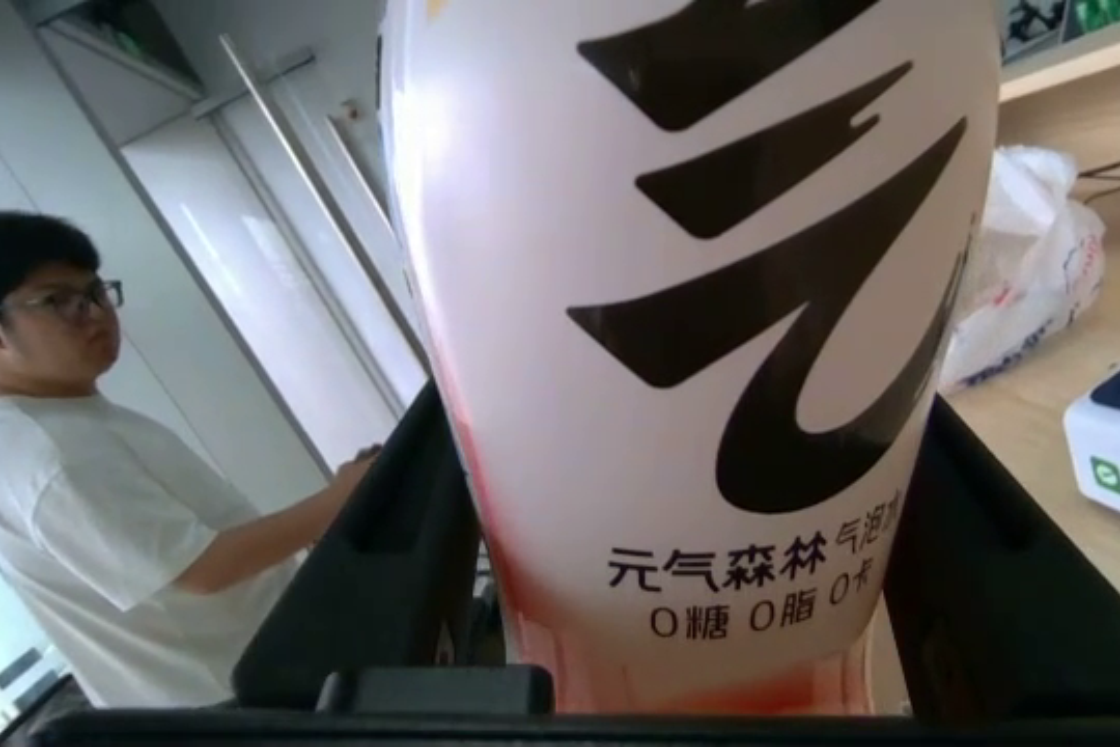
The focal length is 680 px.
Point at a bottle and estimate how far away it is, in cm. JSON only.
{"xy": [689, 169], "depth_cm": 5.6}
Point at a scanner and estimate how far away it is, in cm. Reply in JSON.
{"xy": [1040, 665], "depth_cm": 6.5}
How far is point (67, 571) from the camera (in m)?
0.864
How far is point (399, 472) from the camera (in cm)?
9.1
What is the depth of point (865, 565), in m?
0.082
